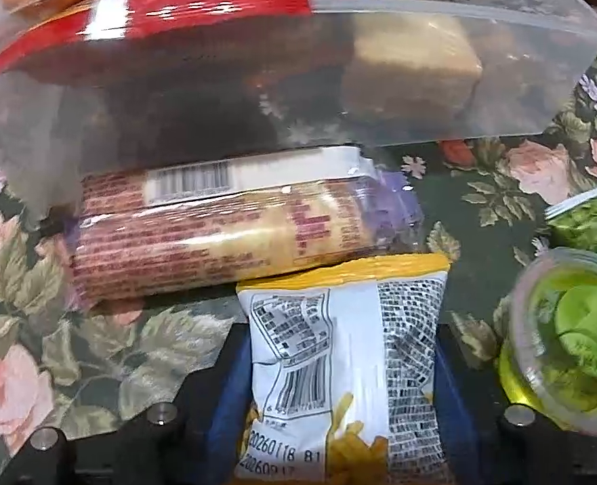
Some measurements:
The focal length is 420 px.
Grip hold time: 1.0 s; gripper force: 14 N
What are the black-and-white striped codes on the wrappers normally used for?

Scanning to identify the product

What depth does the camera see the green jelly cup located at (590, 341) at, in metres?

about 0.086 m

Depth of the brown biscuit roll located at (234, 224) from the viewer, in metres?

about 0.125 m

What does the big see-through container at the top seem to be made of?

Clear plastic

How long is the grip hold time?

The grip hold time is 1.0 s.

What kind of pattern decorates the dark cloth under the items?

It has a floral pattern with pink flowers and pale green leaves.

